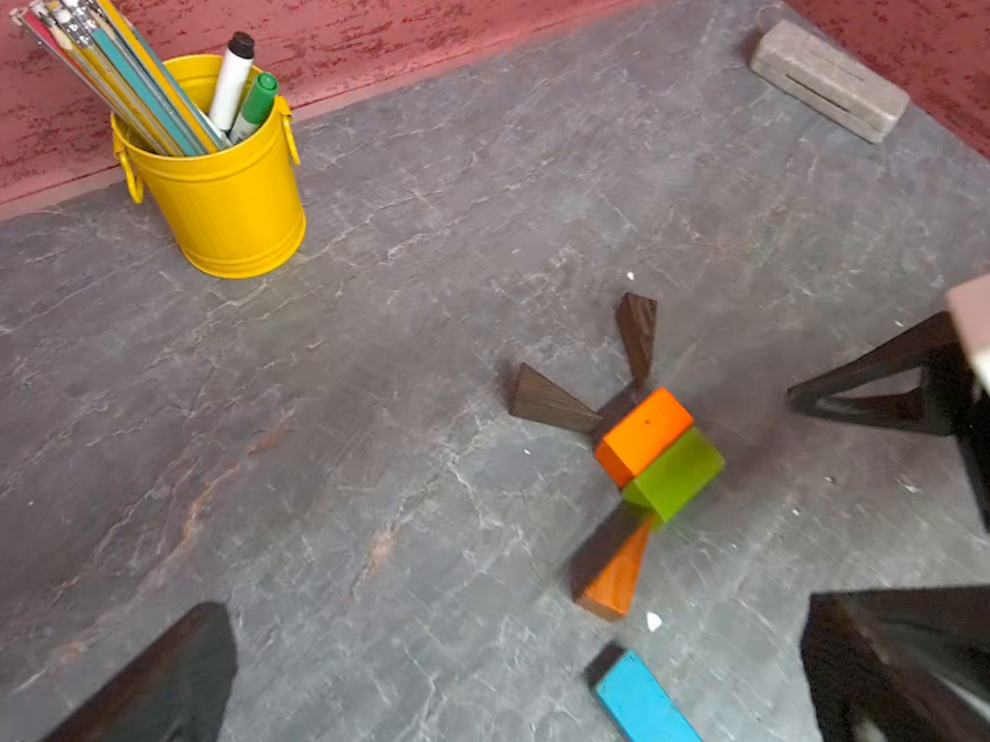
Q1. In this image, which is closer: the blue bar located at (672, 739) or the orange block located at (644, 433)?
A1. blue bar

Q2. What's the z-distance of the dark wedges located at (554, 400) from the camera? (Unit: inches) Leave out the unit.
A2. 15

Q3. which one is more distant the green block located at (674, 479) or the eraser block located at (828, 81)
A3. eraser block

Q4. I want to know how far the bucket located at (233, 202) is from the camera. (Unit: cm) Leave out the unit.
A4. 38

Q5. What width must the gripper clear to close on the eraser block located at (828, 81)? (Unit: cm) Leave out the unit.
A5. 7

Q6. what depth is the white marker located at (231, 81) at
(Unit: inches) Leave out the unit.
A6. 15

